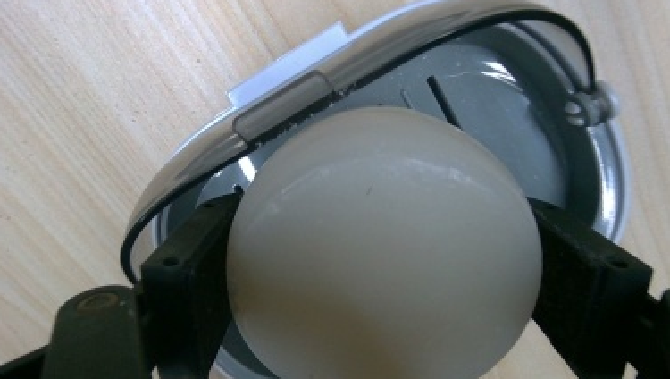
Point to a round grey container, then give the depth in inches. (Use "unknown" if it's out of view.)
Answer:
(506, 95), 4.5 inches
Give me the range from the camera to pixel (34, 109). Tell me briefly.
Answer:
I'd say 5.5 inches.
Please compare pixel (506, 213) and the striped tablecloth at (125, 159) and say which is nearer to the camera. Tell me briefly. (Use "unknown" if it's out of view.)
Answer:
unknown
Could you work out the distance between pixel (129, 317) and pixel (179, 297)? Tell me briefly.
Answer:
Just about 0.3 inches.
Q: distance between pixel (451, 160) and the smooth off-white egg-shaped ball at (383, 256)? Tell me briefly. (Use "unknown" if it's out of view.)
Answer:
About 0.8 inches, straight-line.
